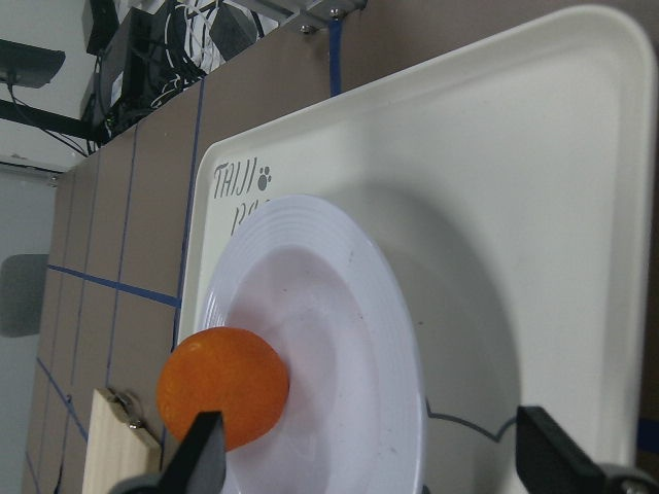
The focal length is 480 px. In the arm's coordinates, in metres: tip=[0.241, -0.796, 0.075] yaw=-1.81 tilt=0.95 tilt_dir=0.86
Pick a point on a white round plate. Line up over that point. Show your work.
White round plate: at (303, 280)
Spot straight below the gripper: (488, 408)
Gap right in the image ≈ -0.112 m
Gap up in the image ≈ 0.072 m
Image right, in the arm's axes = (cos(yaw), sin(yaw)) = (cos(-1.81), sin(-1.81)) = (-0.237, -0.972)
Image up, in the arm's axes = (-sin(yaw), cos(yaw)) = (0.972, -0.237)
Move = gap right × image right + gap up × image up = -0.112 × (-0.237, -0.972) + 0.072 × (0.972, -0.237) = (0.097, 0.092) m
Target = tip + move = (0.241, -0.796) + (0.097, 0.092) = (0.338, -0.704) m
Length of the move = √(0.097² + 0.092²) = 0.134 m
Lined up already (within 0.02 m)? 0.134 ≥ 0.02, so no
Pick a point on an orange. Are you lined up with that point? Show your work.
Orange: at (224, 369)
Spot straight below the gripper: (488, 408)
Gap right in the image ≈ -0.128 m
Gap up in the image ≈ 0.019 m
Image right, in the arm's axes = (cos(yaw), sin(yaw)) = (cos(-1.81), sin(-1.81)) = (-0.237, -0.972)
Image up, in the arm's axes = (-sin(yaw), cos(yaw)) = (0.972, -0.237)
Move = gap right × image right + gap up × image up = -0.128 × (-0.237, -0.972) + 0.019 × (0.972, -0.237) = (0.049, 0.120) m
Target = tip + move = (0.241, -0.796) + (0.049, 0.120) = (0.290, -0.676) m
Length of the move = √(0.049² + 0.120²) = 0.130 m
Lined up (within 0.02 m)? 0.130 ≥ 0.02, so no
